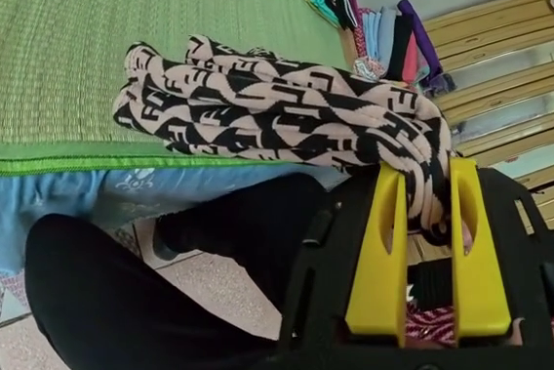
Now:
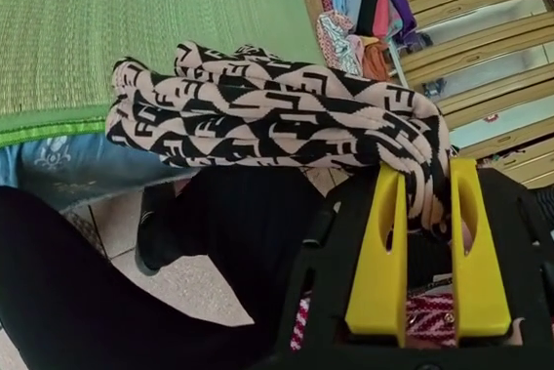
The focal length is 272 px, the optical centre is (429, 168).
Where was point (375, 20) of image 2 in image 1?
[405, 66]
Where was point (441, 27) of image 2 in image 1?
[465, 71]
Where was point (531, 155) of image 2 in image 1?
[549, 197]
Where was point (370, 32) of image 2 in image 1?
[400, 77]
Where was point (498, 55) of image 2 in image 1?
[519, 99]
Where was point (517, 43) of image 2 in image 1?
[537, 88]
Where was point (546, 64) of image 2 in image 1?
out of view
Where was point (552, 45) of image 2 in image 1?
out of view
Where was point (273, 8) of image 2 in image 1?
[318, 57]
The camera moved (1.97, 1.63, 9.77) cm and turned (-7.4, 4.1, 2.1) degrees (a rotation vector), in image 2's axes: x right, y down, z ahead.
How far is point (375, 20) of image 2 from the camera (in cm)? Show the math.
Same point in image 1: (405, 66)
Lens distortion: too large to triangulate
Estimated depth ≈ 140.7 cm
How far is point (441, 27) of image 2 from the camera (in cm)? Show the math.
Same point in image 1: (465, 71)
Lens distortion: too large to triangulate
Estimated depth ≈ 183.0 cm
